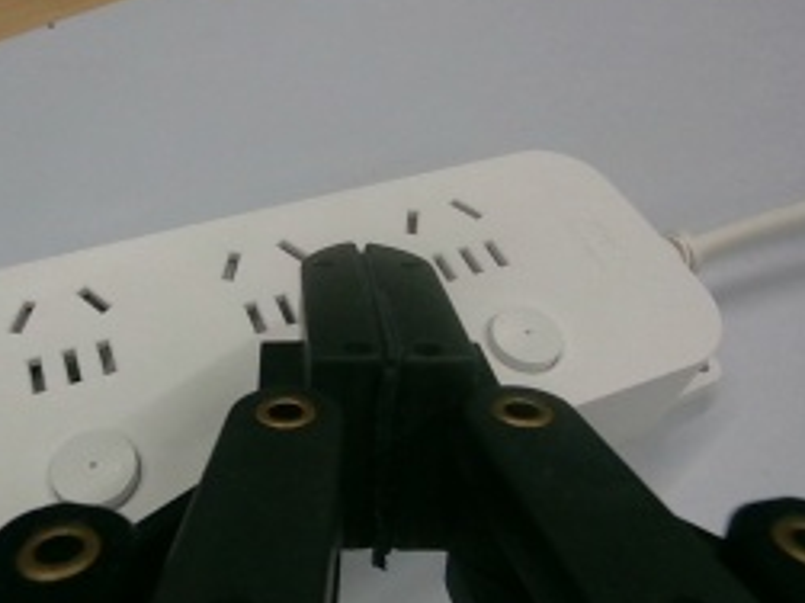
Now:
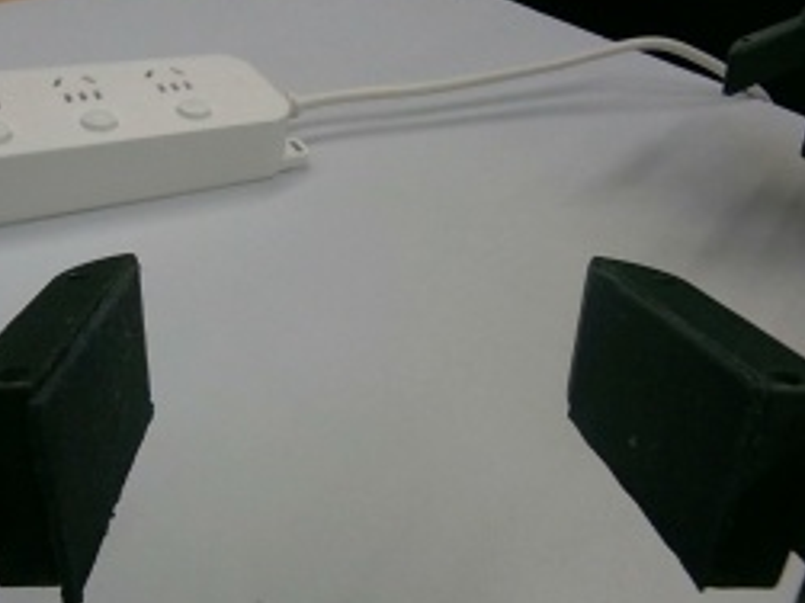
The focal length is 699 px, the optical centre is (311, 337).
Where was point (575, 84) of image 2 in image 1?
out of view
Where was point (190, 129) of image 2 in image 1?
hidden
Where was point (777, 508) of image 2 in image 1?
on the gripper
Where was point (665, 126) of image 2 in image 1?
out of view
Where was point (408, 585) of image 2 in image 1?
out of view
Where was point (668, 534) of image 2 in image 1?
on the gripper
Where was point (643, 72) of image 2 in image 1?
out of view
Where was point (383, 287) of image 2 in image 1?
out of view
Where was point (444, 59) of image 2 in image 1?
out of view
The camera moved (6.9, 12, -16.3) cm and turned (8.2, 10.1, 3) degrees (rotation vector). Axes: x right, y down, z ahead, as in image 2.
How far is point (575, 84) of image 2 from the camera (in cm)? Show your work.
In image 1: out of view, so can't triangulate
Estimated depth ≈ 47.4 cm
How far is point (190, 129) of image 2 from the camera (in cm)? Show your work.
In image 1: hidden, so can't triangulate
Estimated depth ≈ 29.5 cm
